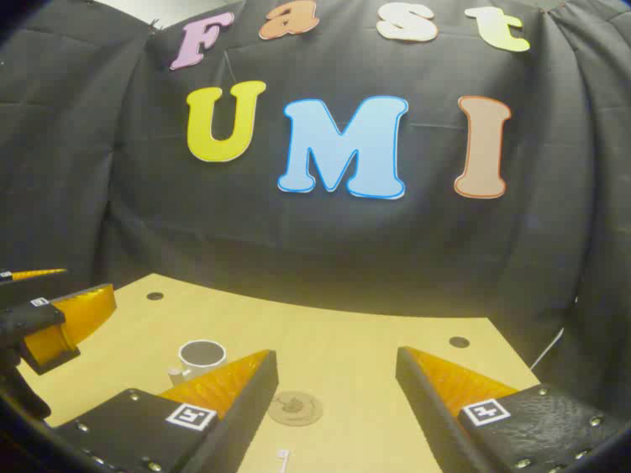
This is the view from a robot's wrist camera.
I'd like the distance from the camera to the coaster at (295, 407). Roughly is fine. 0.36 m.
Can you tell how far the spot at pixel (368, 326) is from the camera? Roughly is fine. 0.63 m.
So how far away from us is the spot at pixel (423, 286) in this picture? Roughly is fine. 0.66 m.
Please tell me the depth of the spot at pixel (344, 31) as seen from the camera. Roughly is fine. 0.59 m.
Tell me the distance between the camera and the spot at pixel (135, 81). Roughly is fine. 0.81 m.
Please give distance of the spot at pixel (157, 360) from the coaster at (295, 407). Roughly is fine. 0.29 m.
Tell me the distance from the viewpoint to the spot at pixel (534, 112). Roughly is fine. 0.46 m.
